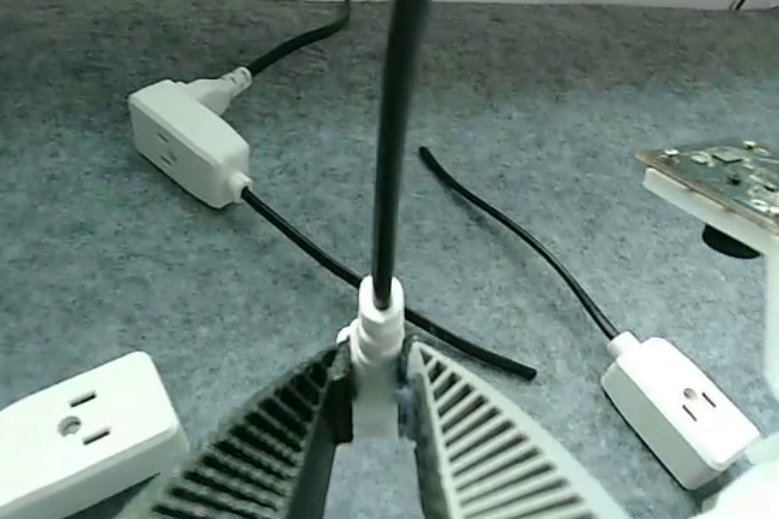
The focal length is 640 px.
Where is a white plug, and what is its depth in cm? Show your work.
Pixel: (97, 433)
Edges: (30, 396), (80, 509)
Apparent size = √((80 − 30)² + (509 − 396)²) = 124 px
Actual size ≈ 3.2 cm
Distance = focal length × actual size ÷ apparent size = 640 × 3.2 ÷ 124 = 16.5 cm
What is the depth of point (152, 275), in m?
0.230
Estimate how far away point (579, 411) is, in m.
0.237
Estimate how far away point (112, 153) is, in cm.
26.4
